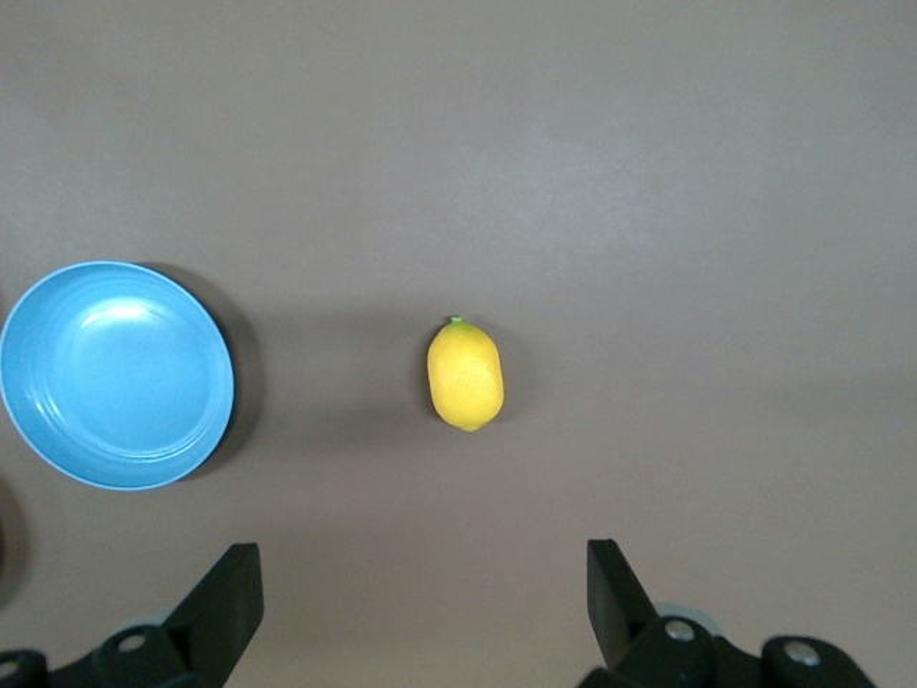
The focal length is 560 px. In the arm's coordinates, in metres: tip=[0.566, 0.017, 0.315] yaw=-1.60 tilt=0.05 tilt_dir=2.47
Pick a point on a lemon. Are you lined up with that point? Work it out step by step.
Lemon: at (463, 357)
Where the gripper would land: (454, 369)
Error right in the picture ≈ 0.007 m
Error up in the picture ≈ 0.009 m
Picture right, in the arm's axes = (cos(yaw), sin(yaw)) = (cos(-1.60), sin(-1.60)) = (-0.029, -1.000)
Picture up, in the arm's axes = (-sin(yaw), cos(yaw)) = (1.000, -0.029)
Move = error right × picture right + error up × picture up = 0.007 × (-0.029, -1.000) + 0.009 × (1.000, -0.029) = (0.009, -0.007) m
Goal = tip + move = (0.566, 0.017) + (0.009, -0.007) = (0.575, 0.010) m
Length of the move = √(0.009² + (-0.007)²) = 0.011 m
Lined up (within 0.02 m)? 0.011 < 0.02, so yes
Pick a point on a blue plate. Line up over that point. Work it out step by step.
Blue plate: at (116, 366)
Where the gripper would land: (454, 369)
Error right in the picture ≈ -0.298 m
Error up in the picture ≈ -0.005 m
Picture right, in the arm's axes = (cos(yaw), sin(yaw)) = (cos(-1.60), sin(-1.60)) = (-0.029, -1.000)
Picture up, in the arm's axes = (-sin(yaw), cos(yaw)) = (1.000, -0.029)
Move = error right × picture right + error up × picture up = -0.298 × (-0.029, -1.000) + (-0.005) × (1.000, -0.029) = (0.004, 0.298) m
Goal = tip + move = (0.566, 0.017) + (0.004, 0.298) = (0.570, 0.315) m
Length of the move = √(0.004² + 0.298²) = 0.298 m
Lined up before moving (within 0.02 m)? 0.298 ≥ 0.02, so no
